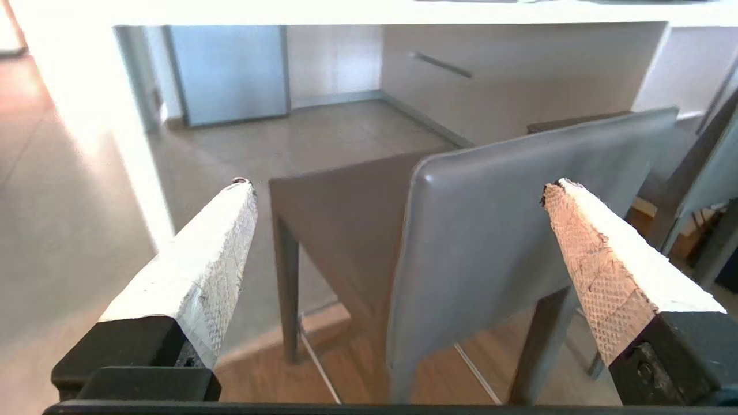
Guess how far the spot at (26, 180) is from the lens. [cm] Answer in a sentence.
Seen from the camera, the spot at (26, 180) lies at a depth of 160.5cm.

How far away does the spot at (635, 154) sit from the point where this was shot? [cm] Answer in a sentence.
In this image, the depth of the spot at (635, 154) is roughly 40.6cm.

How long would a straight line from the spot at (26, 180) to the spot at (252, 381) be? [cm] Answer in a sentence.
Going straight from the spot at (26, 180) to the spot at (252, 381) covers 148.8cm.

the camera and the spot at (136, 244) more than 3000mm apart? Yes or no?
no

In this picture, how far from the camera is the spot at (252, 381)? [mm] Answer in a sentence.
Measured from the camera, the spot at (252, 381) is 940mm away.

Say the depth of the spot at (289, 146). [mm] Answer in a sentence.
The spot at (289, 146) has a depth from the camera of 2082mm.

